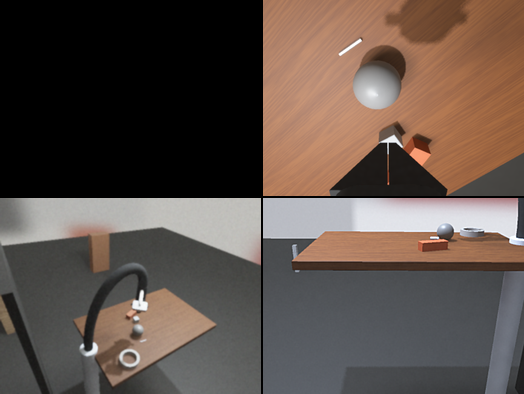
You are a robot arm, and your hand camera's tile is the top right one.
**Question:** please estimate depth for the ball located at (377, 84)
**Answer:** 22 centimeters

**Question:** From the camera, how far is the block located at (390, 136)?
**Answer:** 30 centimeters

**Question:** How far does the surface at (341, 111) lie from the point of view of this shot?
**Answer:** 31 centimeters

